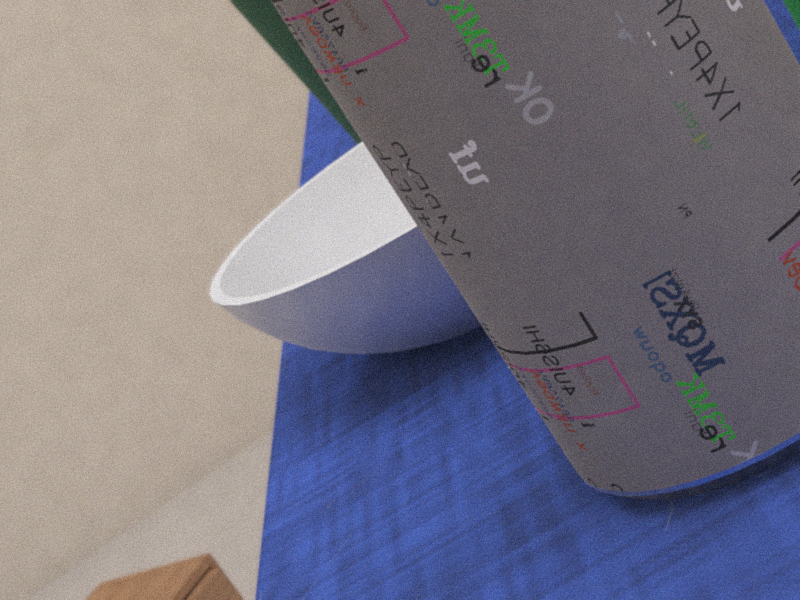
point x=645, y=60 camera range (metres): 0.243
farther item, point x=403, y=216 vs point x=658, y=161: point x=403, y=216
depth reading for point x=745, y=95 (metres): 0.250
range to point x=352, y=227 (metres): 0.467
